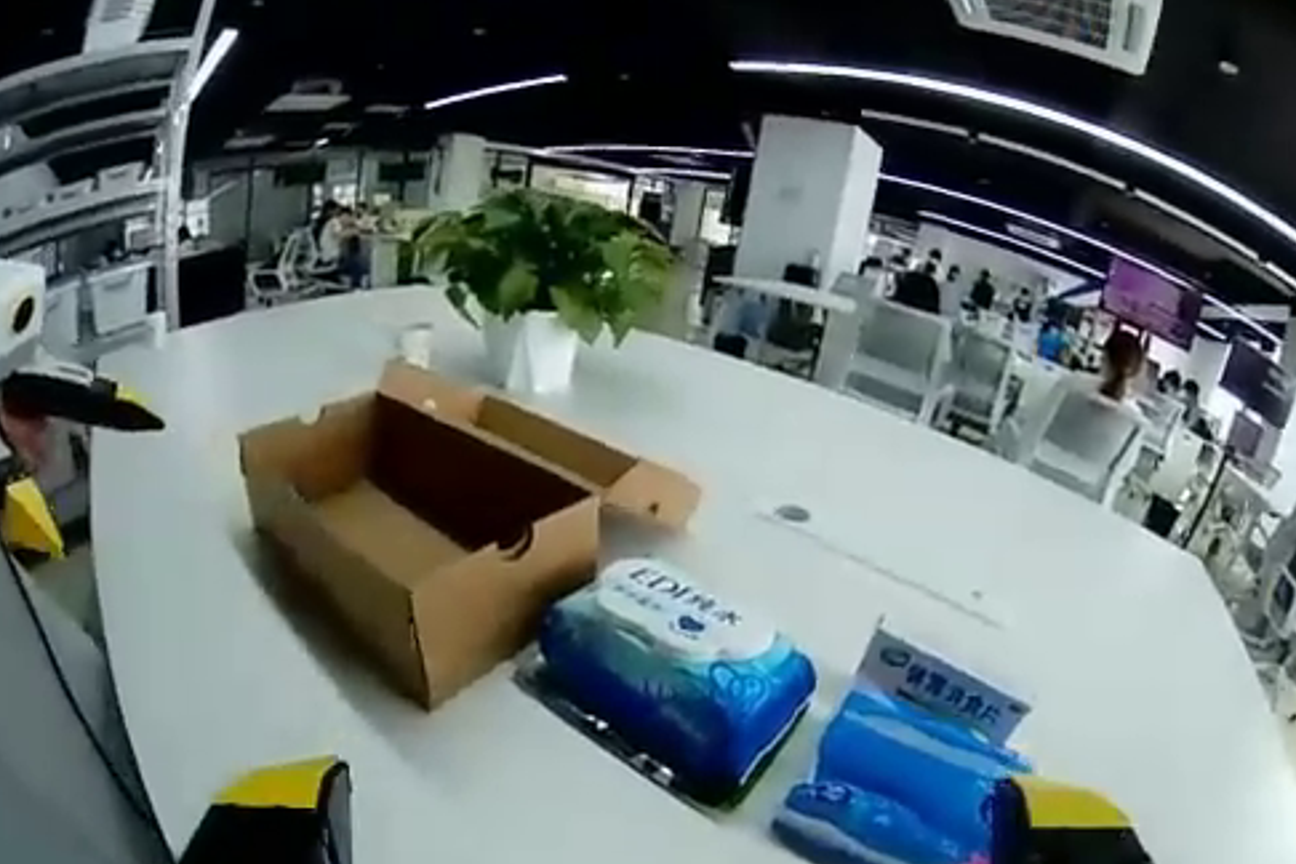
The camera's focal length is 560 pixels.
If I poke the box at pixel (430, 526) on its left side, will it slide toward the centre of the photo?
yes

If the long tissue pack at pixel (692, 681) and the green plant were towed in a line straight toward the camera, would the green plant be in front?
no

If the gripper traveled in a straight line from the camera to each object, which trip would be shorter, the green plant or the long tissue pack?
the long tissue pack

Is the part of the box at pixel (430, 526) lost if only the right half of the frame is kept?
yes

